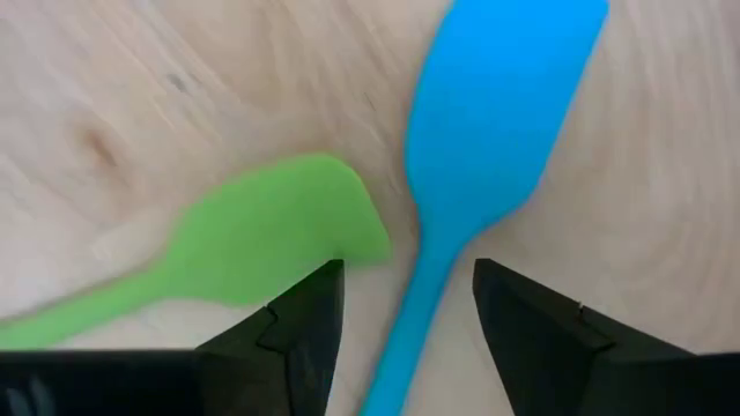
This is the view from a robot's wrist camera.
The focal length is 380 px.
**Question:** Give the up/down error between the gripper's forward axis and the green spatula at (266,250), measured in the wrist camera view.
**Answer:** Up by 0.004 metres

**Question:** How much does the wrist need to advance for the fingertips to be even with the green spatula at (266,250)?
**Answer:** ~0.007 metres

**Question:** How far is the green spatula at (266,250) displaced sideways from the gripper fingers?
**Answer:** Left by 0.043 metres

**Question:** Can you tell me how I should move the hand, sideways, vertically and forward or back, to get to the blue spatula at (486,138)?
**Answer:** Right by 0.020 metres, up by 0.038 metres, forward by 0.006 metres

